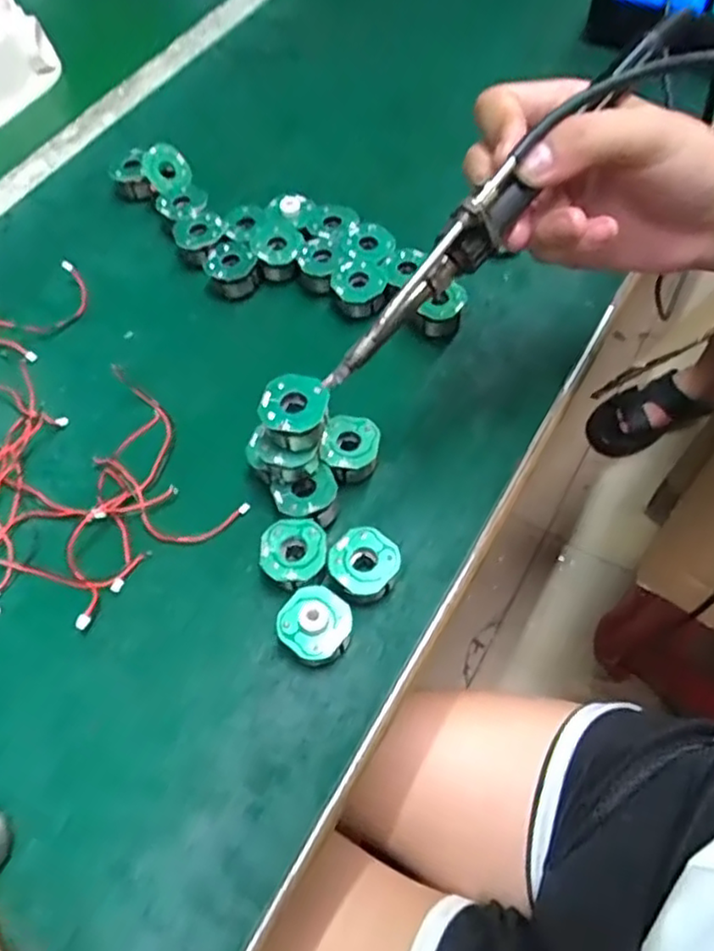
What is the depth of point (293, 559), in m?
0.31
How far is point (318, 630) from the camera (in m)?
0.29
